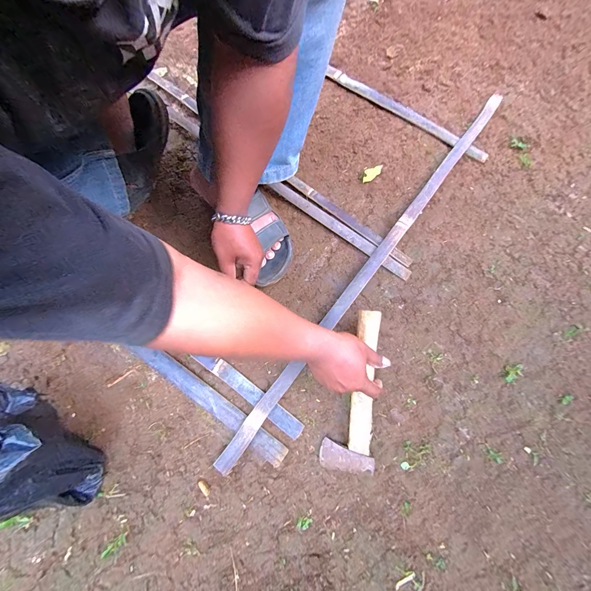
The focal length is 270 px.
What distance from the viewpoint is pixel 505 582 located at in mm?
423

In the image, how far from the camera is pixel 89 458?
41.9cm

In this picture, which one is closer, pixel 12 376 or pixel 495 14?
pixel 12 376

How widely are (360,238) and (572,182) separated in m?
0.519

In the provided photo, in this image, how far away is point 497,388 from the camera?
0.499 m

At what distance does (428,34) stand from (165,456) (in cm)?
121.7

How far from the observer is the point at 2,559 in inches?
16.19

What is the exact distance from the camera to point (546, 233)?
1.905 ft

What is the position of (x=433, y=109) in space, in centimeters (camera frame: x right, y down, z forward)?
(34.8, -46.9, 67.3)

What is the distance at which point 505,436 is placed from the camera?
1.568ft

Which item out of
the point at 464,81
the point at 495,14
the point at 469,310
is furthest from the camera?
the point at 495,14

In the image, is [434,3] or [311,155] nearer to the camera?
[311,155]

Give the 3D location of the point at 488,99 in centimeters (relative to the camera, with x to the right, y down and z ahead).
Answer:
(48.7, -49.5, 67.5)

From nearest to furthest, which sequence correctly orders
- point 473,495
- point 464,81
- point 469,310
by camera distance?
point 473,495
point 469,310
point 464,81

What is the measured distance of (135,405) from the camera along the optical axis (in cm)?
47.9

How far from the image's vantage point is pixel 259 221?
20.81 inches

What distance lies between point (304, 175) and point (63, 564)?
2.682 feet

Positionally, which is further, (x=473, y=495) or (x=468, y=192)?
(x=468, y=192)

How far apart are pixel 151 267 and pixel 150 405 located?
381 millimetres

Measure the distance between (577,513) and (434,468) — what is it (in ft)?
0.826

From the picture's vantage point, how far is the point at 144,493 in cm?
44.3

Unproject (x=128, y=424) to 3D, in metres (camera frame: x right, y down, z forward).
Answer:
(-0.295, 0.228, 0.472)

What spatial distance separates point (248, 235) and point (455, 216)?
1.534ft
